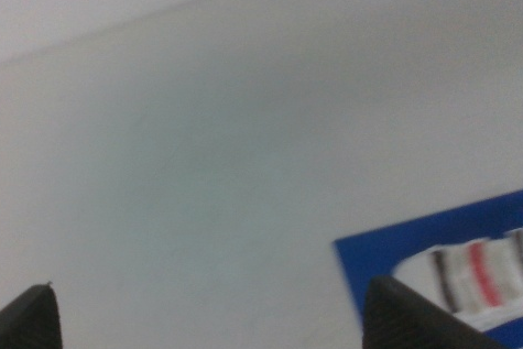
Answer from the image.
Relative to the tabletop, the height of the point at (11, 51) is 0.8 inches.
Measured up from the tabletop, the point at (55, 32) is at 0.9 inches.
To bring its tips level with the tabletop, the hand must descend 9.7 inches.
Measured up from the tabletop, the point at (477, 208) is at 0.0 inches.
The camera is 14.2 inches above the tabletop.
